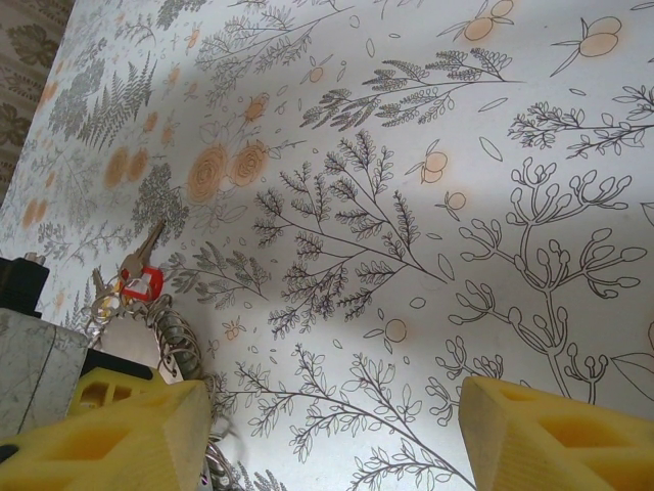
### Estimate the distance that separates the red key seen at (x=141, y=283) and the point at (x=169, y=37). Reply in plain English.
Somewhere around 9.2 inches.

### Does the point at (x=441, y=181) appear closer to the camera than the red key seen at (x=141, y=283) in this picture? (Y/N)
Y

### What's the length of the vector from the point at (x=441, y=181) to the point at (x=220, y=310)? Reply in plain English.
Somewhere around 5.4 inches.

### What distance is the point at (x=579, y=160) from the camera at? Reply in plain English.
I'd estimate 5.2 inches.

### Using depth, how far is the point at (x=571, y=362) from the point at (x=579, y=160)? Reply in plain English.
Approximately 2.6 inches.

